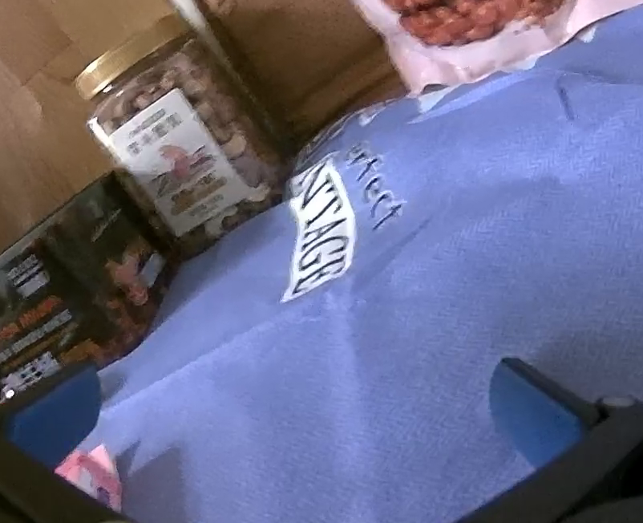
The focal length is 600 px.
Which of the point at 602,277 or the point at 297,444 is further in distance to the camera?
the point at 297,444

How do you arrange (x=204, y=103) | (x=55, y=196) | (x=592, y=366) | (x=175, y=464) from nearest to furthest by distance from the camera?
(x=592, y=366), (x=175, y=464), (x=204, y=103), (x=55, y=196)

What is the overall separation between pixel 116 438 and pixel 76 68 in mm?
318

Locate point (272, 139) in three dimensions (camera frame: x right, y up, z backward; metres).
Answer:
(-0.035, 0.086, -0.415)

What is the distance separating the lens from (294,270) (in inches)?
11.37

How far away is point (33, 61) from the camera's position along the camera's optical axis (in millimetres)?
431

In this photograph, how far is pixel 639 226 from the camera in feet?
0.523

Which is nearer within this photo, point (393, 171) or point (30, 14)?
point (393, 171)

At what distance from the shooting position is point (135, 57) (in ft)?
1.173

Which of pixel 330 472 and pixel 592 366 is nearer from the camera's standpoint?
pixel 592 366

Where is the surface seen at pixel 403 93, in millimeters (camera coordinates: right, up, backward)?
(59, 119, -412)

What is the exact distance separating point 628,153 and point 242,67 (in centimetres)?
30.9

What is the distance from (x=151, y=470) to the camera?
0.709 feet

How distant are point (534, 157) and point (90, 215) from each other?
249 mm

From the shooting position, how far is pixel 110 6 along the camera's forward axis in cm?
41.5

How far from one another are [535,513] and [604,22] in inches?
10.75

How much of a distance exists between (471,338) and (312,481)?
0.063 metres

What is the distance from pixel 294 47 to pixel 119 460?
0.307m

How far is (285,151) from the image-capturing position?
424 millimetres

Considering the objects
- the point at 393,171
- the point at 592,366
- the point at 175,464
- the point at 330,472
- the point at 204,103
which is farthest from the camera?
the point at 204,103

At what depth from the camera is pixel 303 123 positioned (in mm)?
445

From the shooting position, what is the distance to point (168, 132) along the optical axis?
36.2 centimetres

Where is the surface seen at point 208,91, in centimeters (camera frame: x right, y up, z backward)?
(-7.3, 11.0, -37.3)
